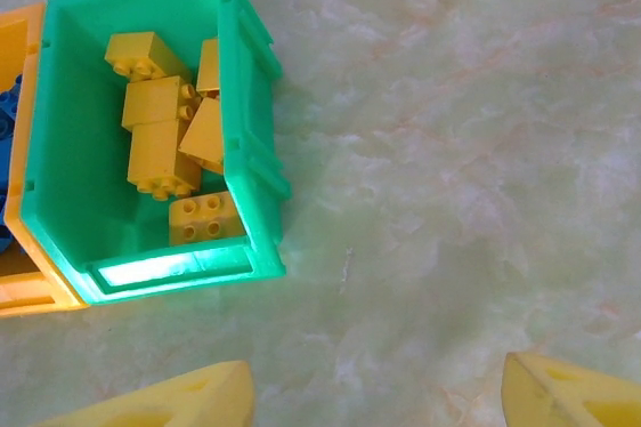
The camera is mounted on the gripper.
Horizontally in the frame, is the orange bin at (34,288) to the right or left of the hand?
Options: right | left
Answer: left
Is the green plastic bin at (103,231) more than 50 centimetres distant from the gripper fingertips along a straight line?
Options: No | Yes
Answer: No
Will moving the gripper forward by 30 centimetres overshoot the orange bin at (34,288) at the fingertips?
Options: Yes | No
Answer: Yes
